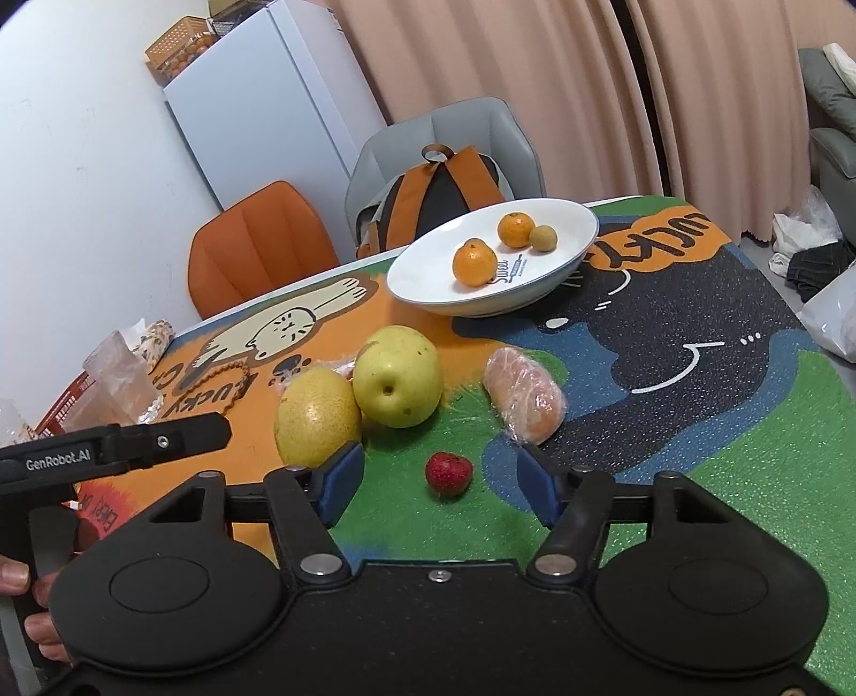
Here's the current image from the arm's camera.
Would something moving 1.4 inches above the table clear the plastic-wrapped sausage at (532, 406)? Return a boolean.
true
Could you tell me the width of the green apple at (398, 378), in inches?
2.2
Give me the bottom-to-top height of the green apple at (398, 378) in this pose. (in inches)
2.4
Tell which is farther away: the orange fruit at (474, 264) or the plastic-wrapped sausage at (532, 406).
orange fruit
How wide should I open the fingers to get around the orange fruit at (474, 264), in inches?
1.6
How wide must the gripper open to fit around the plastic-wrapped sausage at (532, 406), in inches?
1.5
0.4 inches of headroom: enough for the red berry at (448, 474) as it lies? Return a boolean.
false
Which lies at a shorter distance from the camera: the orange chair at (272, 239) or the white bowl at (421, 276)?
white bowl
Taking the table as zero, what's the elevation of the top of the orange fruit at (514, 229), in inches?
1.5
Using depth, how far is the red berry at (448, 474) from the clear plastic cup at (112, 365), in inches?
18.5
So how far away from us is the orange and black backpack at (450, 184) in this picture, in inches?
29.1
